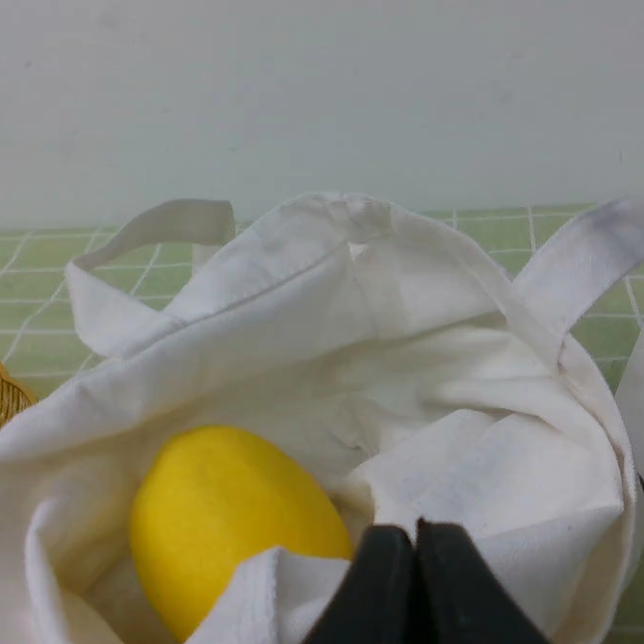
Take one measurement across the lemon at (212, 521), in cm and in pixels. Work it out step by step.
Physical size ≈ 6.3 cm
Endpoints: (134, 561), (309, 473)
Apparent size = √((309 − 134)² + (561 − 473)²) = 196 px
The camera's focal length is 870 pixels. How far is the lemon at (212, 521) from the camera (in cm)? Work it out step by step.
Distance = focal length × physical size ÷ apparent size = 870 × 6.3 ÷ 196 = 28.0 cm
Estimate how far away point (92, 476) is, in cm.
26.9
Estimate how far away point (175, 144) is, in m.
0.598
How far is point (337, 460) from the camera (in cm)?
35.3
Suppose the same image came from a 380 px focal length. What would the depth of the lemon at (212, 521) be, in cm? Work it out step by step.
Distance = focal length × physical size ÷ apparent size = 380 × 6.3 ÷ 196 = 12.2 cm
